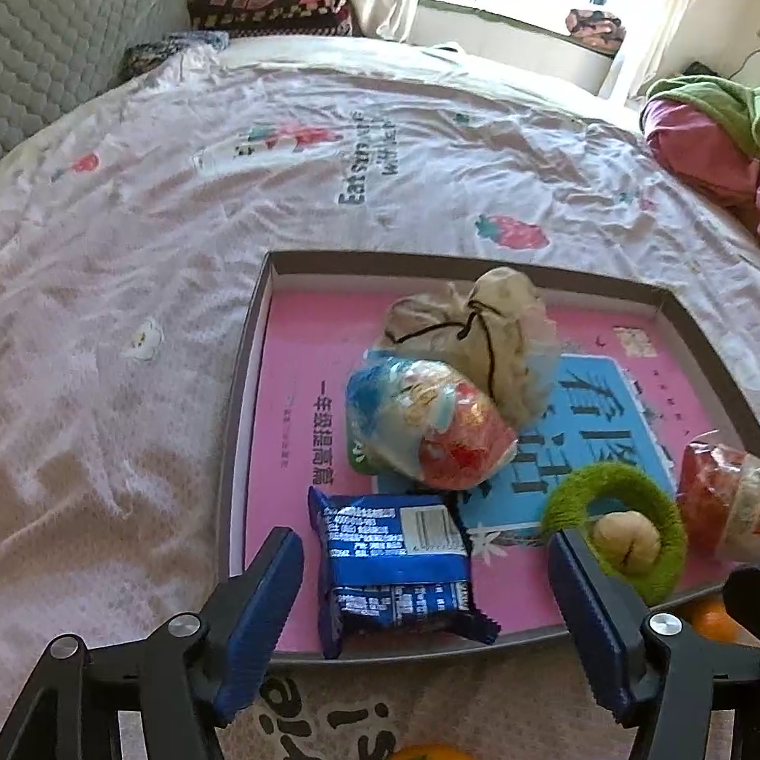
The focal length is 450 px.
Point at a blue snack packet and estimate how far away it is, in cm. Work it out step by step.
Pixel: (394, 556)
Edge pixels: (320, 573), (469, 558)
Apparent size = sqrt((469 - 320)^2 + (573 - 558)^2) = 150 px
True size ≈ 5.4 cm
Distance = focal length * true size / apparent size = 450 * 5.4 / 150 = 16.2 cm
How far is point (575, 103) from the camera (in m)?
0.940
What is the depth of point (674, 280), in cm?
40.3
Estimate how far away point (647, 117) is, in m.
0.771
